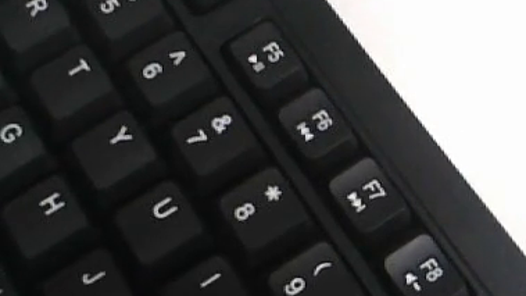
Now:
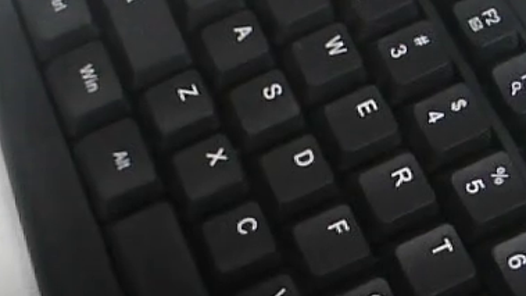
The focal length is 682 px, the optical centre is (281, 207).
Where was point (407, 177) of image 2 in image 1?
[41, 5]
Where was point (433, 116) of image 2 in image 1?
out of view
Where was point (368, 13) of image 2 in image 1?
out of view
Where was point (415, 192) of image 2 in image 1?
[50, 18]
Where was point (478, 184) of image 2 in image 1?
[112, 2]
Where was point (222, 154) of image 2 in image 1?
out of view
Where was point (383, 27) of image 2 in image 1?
out of view
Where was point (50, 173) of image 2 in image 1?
out of view
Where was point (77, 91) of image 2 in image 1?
out of view
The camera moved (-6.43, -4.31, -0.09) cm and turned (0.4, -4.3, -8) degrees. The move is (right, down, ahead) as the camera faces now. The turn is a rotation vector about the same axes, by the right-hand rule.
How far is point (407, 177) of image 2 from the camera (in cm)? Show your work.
In image 1: (41, 5)
Lens distortion: small
Without the rotation = (41, 5) rotated by (-0.4, 4.3, 8) degrees = (127, -13)
Shift in x = 127 - 407 = -280 px
Pixels from centre = 127 - 281 = -154 px
Depth = (focal length * move right - pixels from centre * move ahead) / shift = (682 * (-6.43) - (-154) * (-0.09)) / (-280) = (-4385.26 - 13.86) / (-280) = -4399.12 / (-280) = 15.7 cm
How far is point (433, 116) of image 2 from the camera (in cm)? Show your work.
In image 1: out of view, so can't triangulate
Estimated depth: about 16.2 cm
